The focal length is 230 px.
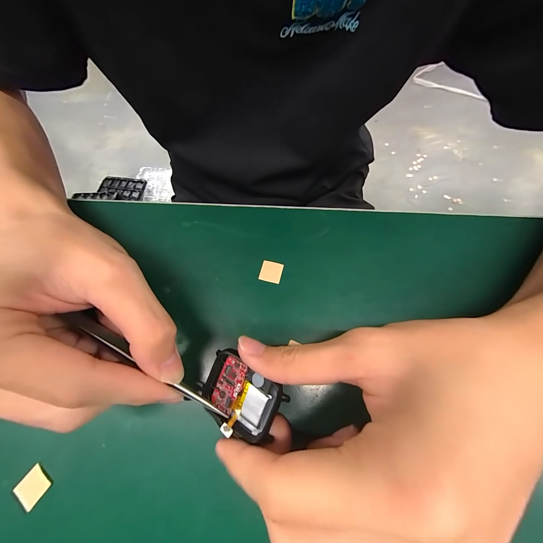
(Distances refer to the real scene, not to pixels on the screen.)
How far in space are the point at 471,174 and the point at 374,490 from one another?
1.504 m

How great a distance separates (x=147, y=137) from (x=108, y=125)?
423 millimetres

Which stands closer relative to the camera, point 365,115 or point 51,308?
point 51,308

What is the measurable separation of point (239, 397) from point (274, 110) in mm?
310

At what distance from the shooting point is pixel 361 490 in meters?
0.068

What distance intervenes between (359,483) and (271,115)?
34.1 cm

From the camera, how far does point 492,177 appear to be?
109.3 centimetres

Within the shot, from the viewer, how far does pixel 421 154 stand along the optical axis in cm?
115.8

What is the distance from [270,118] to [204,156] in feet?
0.361

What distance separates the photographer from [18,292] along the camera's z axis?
0.315 feet

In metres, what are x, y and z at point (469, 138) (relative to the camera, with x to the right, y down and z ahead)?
(0.990, -0.662, 1.158)

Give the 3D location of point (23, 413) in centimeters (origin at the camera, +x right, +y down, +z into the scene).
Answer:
(-10.5, 6.0, 9.8)

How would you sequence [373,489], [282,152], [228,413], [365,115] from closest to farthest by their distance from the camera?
[373,489], [228,413], [365,115], [282,152]

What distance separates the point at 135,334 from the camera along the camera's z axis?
0.110 metres

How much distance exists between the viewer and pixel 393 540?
6.5 centimetres

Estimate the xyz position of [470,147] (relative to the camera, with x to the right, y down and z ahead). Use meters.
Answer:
(0.992, -0.620, 1.156)

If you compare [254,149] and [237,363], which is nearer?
[237,363]

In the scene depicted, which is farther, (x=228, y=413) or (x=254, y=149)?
(x=254, y=149)

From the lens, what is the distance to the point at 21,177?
15.2 centimetres

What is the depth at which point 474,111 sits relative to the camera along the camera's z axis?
1156mm

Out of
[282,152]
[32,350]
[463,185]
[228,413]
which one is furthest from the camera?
[463,185]

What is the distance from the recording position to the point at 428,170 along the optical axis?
1142 mm

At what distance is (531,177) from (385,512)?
5.413 feet
